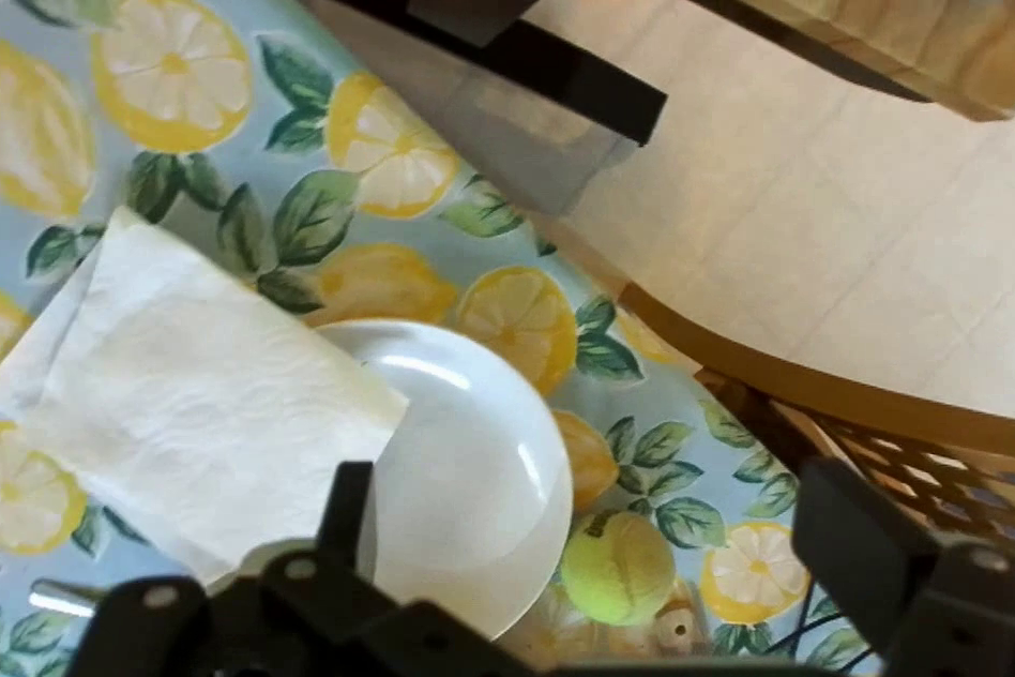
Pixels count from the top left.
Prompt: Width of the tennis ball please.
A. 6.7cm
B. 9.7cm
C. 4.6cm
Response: A

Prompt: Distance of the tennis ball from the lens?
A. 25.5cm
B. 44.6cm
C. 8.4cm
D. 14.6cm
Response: B

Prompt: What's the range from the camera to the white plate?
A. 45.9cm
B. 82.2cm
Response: A

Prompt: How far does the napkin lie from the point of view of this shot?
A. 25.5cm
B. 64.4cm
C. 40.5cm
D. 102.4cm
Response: C

